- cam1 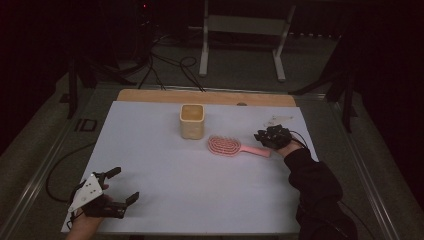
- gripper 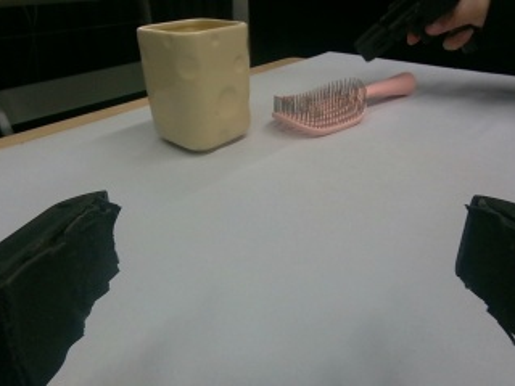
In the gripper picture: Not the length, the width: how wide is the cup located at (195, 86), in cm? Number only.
9.8
